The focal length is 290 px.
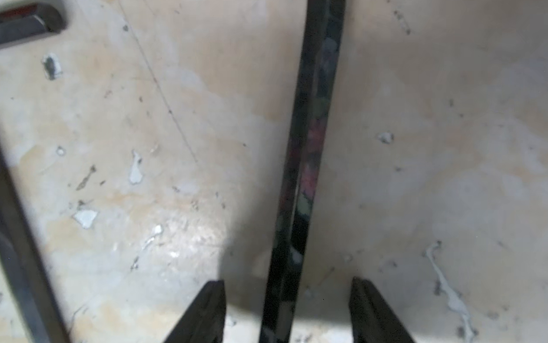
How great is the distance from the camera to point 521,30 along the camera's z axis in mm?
76

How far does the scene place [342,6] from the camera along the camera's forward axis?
0.238ft

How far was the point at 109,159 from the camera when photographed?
0.300 feet

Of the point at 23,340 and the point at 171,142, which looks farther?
the point at 23,340

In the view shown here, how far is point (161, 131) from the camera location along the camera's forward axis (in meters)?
0.09

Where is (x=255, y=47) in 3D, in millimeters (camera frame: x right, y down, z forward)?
(-5, -33, 80)

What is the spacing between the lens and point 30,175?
94mm

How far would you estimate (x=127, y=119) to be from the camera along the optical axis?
88mm

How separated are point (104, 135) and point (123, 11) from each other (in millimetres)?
35

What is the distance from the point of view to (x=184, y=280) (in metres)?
0.10

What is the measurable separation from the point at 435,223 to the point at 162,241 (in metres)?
0.09

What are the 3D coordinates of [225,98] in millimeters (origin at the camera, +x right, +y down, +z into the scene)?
(-14, -20, 84)

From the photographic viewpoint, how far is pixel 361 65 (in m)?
0.08

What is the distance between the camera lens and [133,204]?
95 millimetres

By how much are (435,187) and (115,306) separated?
111 mm

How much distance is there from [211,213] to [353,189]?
1.76 inches

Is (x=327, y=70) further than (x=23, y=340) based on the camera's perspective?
No

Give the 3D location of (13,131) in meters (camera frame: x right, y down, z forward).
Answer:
(-0.081, -0.012, 0.090)

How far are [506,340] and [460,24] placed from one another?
0.10 m

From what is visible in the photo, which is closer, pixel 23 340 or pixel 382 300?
pixel 382 300
